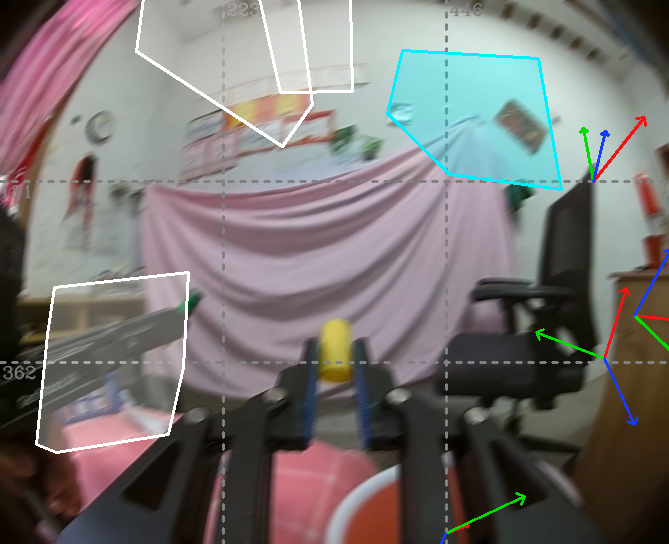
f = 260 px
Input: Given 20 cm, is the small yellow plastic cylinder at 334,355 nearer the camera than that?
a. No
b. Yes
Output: b
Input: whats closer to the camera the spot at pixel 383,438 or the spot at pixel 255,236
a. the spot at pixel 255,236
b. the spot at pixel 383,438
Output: b
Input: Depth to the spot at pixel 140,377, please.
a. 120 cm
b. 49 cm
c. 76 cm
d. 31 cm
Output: a
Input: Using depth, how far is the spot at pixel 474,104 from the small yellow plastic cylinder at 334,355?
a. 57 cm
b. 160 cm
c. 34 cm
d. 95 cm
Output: b
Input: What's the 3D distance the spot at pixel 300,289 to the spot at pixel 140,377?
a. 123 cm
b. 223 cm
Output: a
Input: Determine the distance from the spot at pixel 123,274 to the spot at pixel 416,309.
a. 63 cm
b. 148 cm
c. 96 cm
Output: b
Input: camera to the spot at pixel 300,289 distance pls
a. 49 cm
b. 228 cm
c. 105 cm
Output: c
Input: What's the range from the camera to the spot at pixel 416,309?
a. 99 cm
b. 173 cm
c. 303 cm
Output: a
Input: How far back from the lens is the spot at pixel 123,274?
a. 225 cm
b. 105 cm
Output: b
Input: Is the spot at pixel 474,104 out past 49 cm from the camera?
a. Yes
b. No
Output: a
